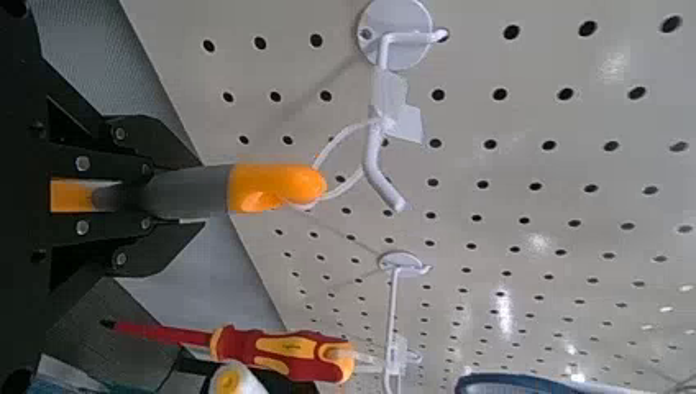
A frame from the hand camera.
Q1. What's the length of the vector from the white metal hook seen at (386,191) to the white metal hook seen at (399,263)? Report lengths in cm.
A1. 19.0 cm

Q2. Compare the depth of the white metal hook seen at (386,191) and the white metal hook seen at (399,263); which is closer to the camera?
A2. the white metal hook seen at (386,191)

